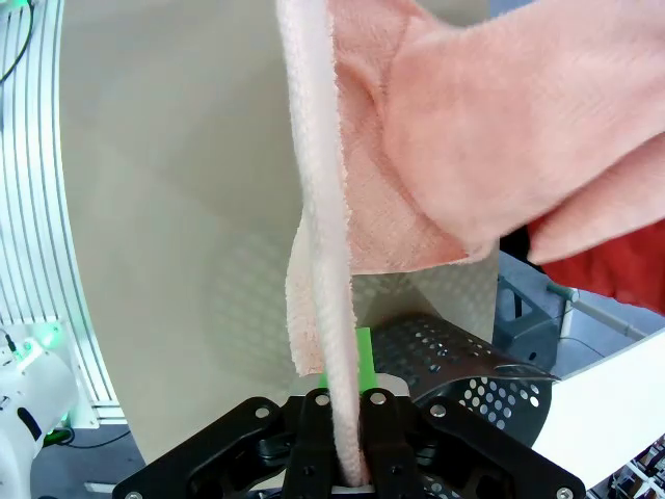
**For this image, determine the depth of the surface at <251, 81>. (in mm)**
410 millimetres.

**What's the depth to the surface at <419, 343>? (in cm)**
42.3 centimetres.

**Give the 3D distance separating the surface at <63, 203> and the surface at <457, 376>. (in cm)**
62.7 centimetres.

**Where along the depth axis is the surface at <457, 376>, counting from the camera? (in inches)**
12.6 inches.

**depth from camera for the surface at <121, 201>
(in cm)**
41.1 centimetres.

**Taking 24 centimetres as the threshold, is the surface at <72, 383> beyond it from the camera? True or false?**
True.

